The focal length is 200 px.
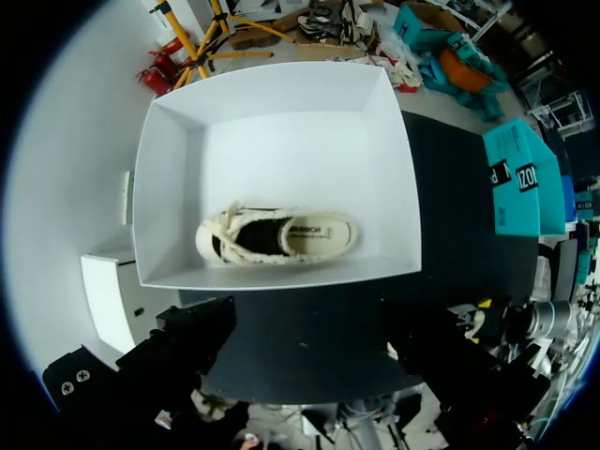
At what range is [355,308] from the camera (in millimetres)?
346

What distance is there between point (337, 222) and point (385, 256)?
0.10 m

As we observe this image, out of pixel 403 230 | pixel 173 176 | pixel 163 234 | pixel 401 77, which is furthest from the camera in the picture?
pixel 401 77

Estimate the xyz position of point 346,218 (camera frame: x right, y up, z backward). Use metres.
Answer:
(0.065, 0.019, -0.314)

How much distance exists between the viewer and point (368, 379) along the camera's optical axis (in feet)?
1.14

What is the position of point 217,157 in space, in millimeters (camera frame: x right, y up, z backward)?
(-170, 141, -338)

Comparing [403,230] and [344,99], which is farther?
[344,99]

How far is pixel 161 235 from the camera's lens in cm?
26.3

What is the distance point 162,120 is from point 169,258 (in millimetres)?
244

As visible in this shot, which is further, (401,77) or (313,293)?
(401,77)

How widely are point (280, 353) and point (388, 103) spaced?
48.1 cm

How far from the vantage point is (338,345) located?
347 millimetres

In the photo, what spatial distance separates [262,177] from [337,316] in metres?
0.29

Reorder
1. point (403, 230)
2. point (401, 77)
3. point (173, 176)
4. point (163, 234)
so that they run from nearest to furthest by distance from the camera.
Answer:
point (403, 230) → point (163, 234) → point (173, 176) → point (401, 77)

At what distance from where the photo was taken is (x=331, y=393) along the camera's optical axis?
0.35 meters

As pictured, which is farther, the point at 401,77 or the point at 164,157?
the point at 401,77

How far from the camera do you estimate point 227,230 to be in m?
0.26

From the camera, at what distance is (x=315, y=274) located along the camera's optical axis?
0.823 feet

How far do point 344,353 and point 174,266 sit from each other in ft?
1.22

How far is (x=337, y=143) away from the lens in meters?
0.34

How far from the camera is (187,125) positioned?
30.9 centimetres

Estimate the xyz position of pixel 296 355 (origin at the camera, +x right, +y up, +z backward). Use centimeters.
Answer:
(-1.8, -25.5, -34.6)

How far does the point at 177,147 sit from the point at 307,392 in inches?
23.40
